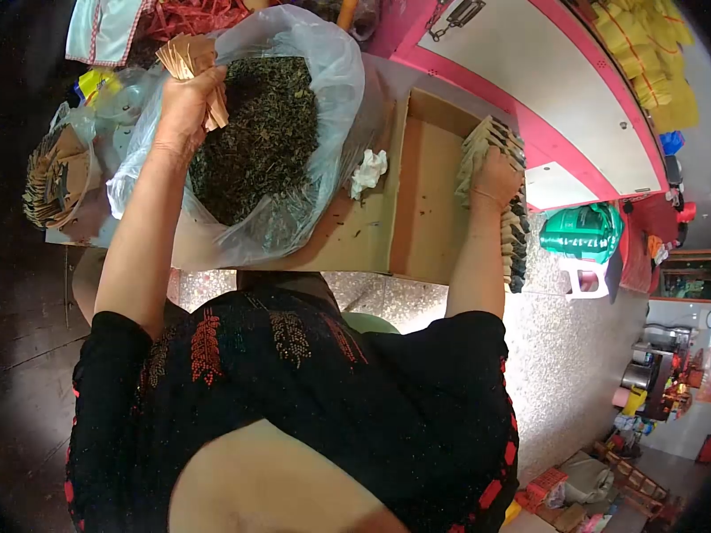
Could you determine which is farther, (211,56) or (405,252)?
(405,252)

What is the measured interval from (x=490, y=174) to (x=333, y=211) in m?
0.26

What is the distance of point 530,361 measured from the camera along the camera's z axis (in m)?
1.38

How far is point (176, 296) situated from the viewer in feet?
2.68

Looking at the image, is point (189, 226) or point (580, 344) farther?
point (580, 344)

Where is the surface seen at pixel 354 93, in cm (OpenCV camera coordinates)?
(0.0, -22.7, 30.6)

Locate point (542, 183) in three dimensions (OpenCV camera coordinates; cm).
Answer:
(80.9, -35.5, 93.2)

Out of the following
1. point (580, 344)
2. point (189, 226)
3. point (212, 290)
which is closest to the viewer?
point (189, 226)

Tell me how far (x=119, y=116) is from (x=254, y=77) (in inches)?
11.67

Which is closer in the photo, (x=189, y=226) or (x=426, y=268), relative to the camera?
(x=189, y=226)

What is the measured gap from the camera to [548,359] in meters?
1.45

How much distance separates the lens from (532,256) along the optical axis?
4.494 feet

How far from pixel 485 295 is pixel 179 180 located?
1.307ft

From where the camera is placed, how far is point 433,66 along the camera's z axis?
0.48m

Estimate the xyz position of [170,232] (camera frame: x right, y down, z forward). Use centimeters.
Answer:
(-19.3, -3.6, 23.6)

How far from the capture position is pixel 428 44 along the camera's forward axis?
1.319 feet

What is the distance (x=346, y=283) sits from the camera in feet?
3.28

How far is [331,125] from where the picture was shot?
338 millimetres

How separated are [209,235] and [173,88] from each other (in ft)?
0.63

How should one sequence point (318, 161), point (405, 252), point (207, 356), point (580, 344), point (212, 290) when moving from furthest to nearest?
point (580, 344) → point (212, 290) → point (405, 252) → point (318, 161) → point (207, 356)

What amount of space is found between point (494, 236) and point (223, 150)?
405 millimetres

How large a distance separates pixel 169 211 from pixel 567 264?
2.01 m

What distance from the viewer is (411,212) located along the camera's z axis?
1.539ft
